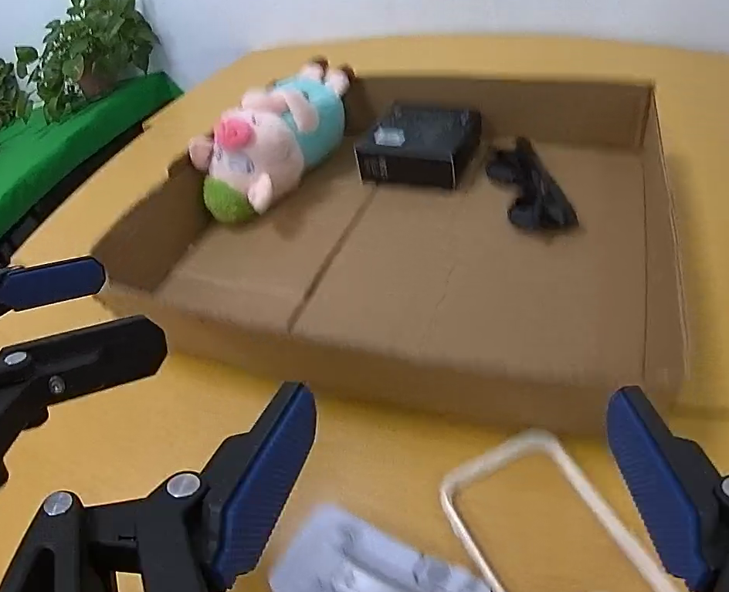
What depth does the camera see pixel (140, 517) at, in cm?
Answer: It's about 7.5 cm away.
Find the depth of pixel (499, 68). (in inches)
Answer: The camera is 26.3 in from pixel (499, 68).
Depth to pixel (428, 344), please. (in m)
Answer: That's 0.318 m.
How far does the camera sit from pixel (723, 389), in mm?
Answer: Close to 234 mm.
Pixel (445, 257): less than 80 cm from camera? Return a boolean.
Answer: true
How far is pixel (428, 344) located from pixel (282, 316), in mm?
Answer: I get 118 mm.
